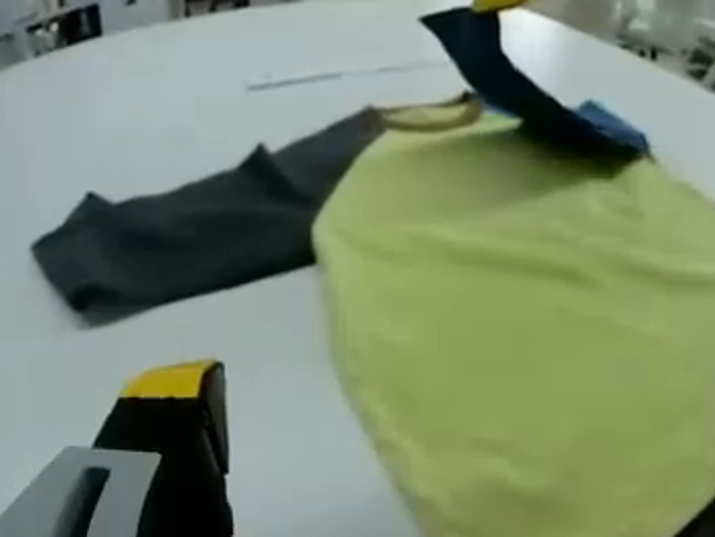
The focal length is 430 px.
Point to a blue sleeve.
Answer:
(513, 94)

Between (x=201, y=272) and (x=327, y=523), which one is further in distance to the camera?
(x=201, y=272)

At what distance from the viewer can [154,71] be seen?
59.5cm

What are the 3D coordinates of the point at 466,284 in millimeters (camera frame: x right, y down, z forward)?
(65, 10, 254)

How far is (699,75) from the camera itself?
172.0 centimetres

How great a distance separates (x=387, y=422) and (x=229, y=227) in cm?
17.3

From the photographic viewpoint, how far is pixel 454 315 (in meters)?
0.239

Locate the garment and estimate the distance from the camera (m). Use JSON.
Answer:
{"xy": [564, 317], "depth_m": 0.230}

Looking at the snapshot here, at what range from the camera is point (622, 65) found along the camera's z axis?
0.578 m

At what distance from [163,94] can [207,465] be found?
0.564 m

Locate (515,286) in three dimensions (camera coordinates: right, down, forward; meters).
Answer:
(0.095, 0.013, 0.250)

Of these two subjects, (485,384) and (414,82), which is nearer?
(485,384)

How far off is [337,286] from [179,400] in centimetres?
17.0

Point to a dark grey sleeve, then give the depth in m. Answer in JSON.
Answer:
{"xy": [189, 242], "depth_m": 0.287}

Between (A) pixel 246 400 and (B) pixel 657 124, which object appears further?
(B) pixel 657 124

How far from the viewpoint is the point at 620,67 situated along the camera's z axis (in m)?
0.571

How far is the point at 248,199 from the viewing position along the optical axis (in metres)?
0.322

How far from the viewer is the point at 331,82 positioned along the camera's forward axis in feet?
1.688

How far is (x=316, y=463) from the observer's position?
0.614ft

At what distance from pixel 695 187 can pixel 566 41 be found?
52.6 centimetres
